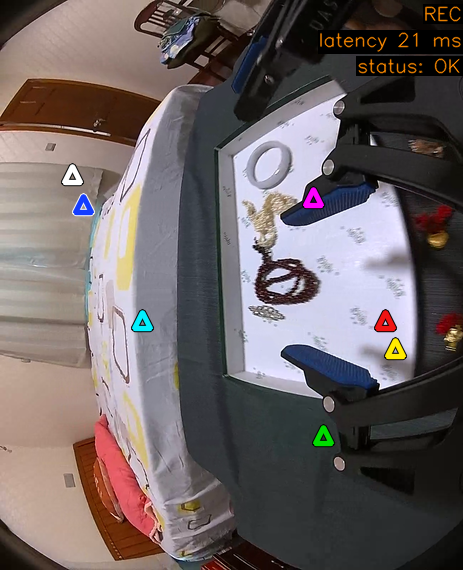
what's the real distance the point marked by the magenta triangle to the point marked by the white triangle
203.7 cm
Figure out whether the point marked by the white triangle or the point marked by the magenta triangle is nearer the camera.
the point marked by the magenta triangle
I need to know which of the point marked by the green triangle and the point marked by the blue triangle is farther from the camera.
the point marked by the blue triangle
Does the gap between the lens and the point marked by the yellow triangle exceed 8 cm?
yes
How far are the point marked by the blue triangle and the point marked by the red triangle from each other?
192.1 cm
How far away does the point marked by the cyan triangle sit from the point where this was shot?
43.9 cm
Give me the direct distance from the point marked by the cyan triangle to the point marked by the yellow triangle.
44.1 cm
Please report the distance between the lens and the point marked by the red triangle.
14.9 cm
